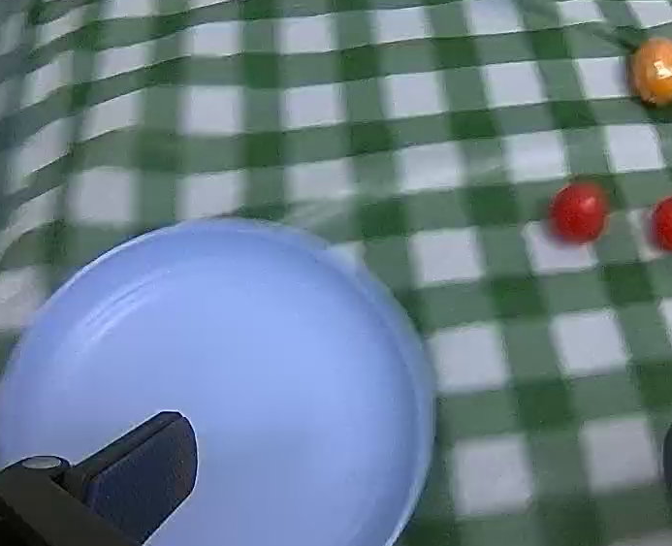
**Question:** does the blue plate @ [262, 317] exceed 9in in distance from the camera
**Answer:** yes

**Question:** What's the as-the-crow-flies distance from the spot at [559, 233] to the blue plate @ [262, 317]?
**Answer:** 6.3in

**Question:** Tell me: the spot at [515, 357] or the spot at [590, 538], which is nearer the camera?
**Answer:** the spot at [590, 538]

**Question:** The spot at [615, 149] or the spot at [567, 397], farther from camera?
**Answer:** the spot at [615, 149]

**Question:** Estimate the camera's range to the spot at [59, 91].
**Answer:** 17.2in

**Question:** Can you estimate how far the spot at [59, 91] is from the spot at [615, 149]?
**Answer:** 13.8in

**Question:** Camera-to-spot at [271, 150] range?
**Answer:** 16.3in

